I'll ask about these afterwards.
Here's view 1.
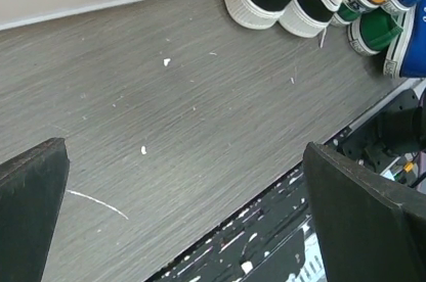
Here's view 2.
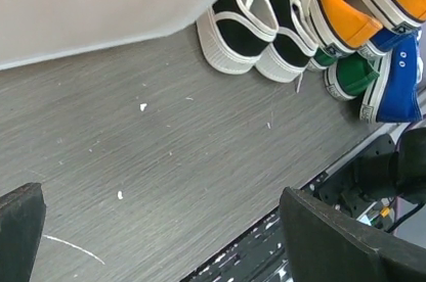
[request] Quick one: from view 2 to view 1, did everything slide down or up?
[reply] up
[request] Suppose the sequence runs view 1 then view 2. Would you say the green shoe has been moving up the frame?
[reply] no
